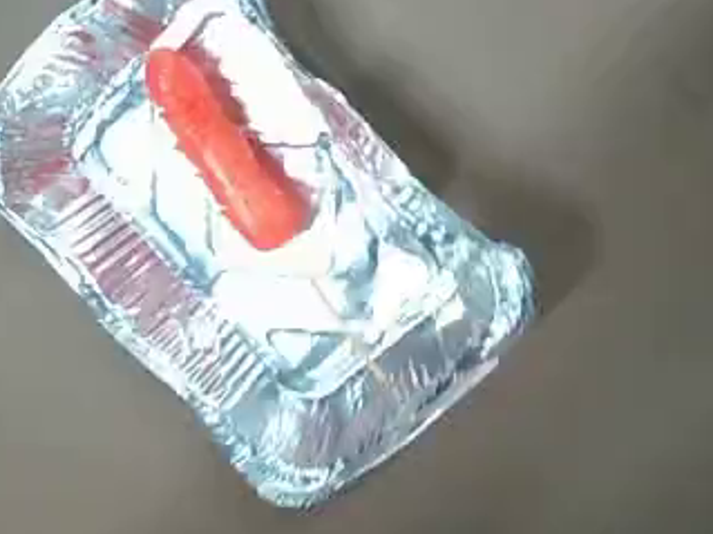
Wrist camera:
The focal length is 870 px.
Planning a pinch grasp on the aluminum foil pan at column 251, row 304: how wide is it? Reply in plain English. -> The aluminum foil pan at column 251, row 304 is approximately 0.143 meters in width.
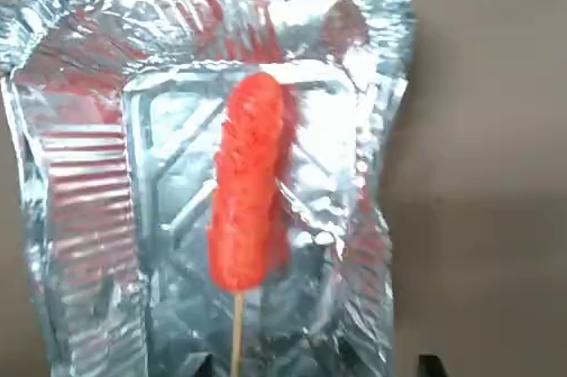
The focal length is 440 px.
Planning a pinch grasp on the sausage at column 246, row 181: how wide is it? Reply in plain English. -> The sausage at column 246, row 181 is approximately 0.025 meters in width.
